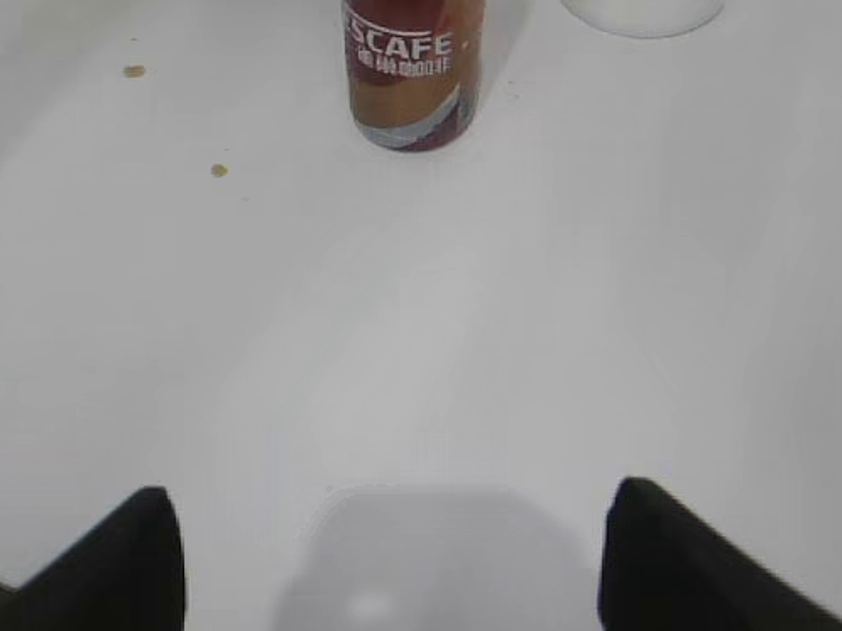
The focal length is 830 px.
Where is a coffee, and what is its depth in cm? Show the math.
Pixel: (410, 71)
Edges: (347, 76), (481, 76)
Size in pixels = 481 - 347 = 134 px
True size ≈ 6.4 cm
Depth = focal length × true size / size in pixels = 830 × 6.4 / 134 = 39.6 cm
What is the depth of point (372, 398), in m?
0.335
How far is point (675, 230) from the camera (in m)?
0.384
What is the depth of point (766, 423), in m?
0.333
